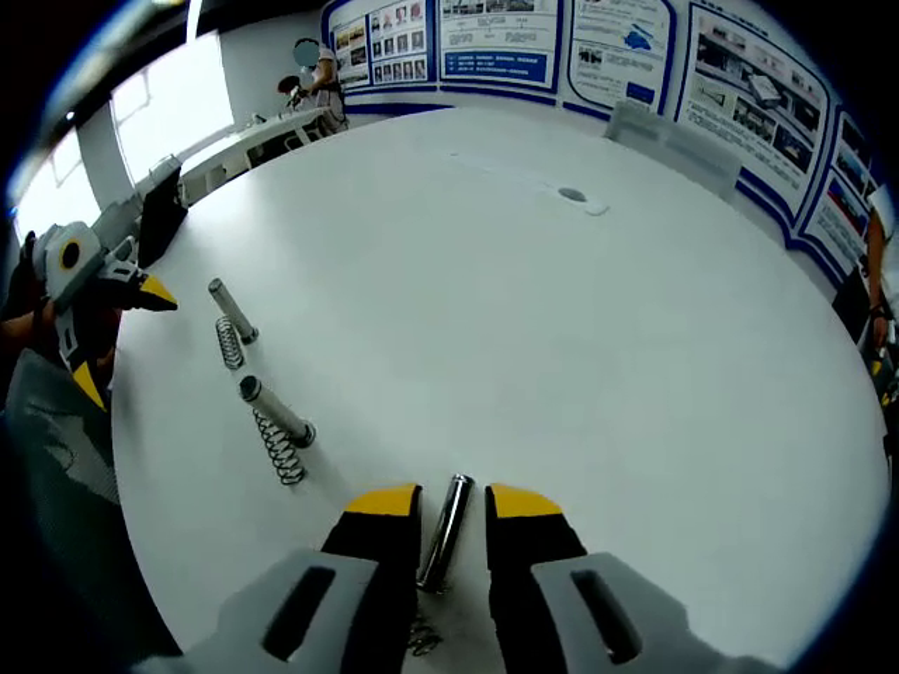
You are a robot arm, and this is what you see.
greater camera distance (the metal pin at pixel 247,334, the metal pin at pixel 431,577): The metal pin at pixel 247,334
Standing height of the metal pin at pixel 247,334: 5.7 cm
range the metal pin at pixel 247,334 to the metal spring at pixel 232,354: 2.0 cm
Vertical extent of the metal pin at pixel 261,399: 5.8 cm
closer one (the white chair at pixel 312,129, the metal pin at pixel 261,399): The metal pin
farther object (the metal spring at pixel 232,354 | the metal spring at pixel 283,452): The metal spring at pixel 232,354
